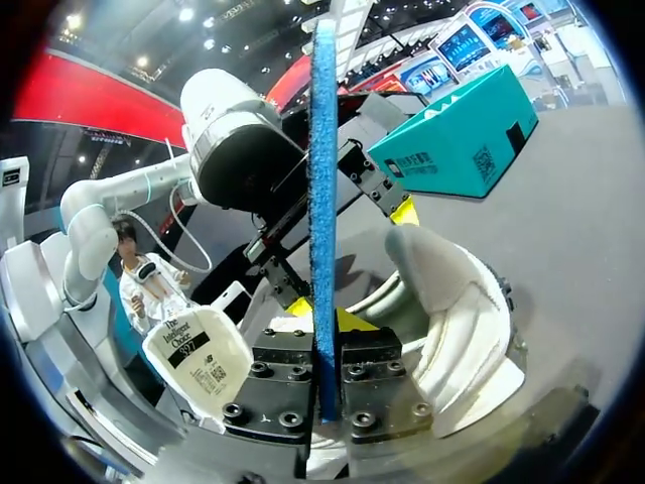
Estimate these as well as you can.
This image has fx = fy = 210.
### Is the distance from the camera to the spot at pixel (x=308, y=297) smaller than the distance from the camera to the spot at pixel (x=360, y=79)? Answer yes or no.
Yes.

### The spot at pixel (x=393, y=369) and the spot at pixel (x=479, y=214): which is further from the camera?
The spot at pixel (x=479, y=214) is farther.

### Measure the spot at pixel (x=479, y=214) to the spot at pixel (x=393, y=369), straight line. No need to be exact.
It's about 0.26 m.

